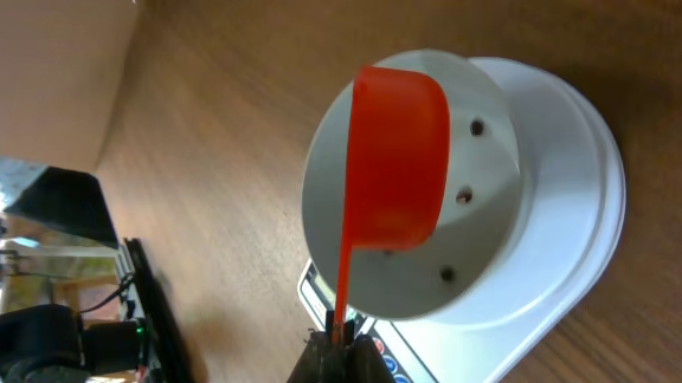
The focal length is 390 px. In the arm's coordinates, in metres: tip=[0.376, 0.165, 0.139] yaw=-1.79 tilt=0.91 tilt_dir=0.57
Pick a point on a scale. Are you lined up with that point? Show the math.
Scale: at (458, 300)
Where the gripper would land if it went straight down: (511, 318)
Gap right in the image ≈ -0.001 m
Gap up in the image ≈ 0.010 m
Image right, in the arm's axes = (cos(yaw), sin(yaw)) = (cos(-1.79), sin(-1.79)) = (-0.217, -0.976)
Image up, in the arm's axes = (-sin(yaw), cos(yaw)) = (0.976, -0.217)
Move = gap right × image right + gap up × image up = -0.001 × (-0.217, -0.976) + 0.010 × (0.976, -0.217) = (0.010, -0.001) m
New position = tip + move = (0.376, 0.165) + (0.010, -0.001) = (0.386, 0.164) m
Length of the move = √(0.010² + (-0.001)²) = 0.010 m
Lined up (within 0.02 m)? 0.010 < 0.02, so yes
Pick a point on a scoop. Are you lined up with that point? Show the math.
Scoop: at (397, 147)
Where the gripper would land if it went straight down: (511, 318)
Gap right in the image ≈ 0.012 m (measured in the arm's xy plane; from this camera angle, the point appears left of the landing spot)
Gap up in the image ≈ 0.052 m
Image right, in the arm's axes = (cos(yaw), sin(yaw)) = (cos(-1.79), sin(-1.79)) = (-0.217, -0.976)
Image up, in the arm's axes = (-sin(yaw), cos(yaw)) = (0.976, -0.217)
Move = gap right × image right + gap up × image up = 0.012 × (-0.217, -0.976) + 0.052 × (0.976, -0.217) = (0.048, -0.023) m
New position = tip + move = (0.376, 0.165) + (0.048, -0.023) = (0.424, 0.142) m
Length of the move = √(0.048² + (-0.023)²) = 0.053 m
Lined up (within 0.02 m)? 0.053 ≥ 0.02, so no
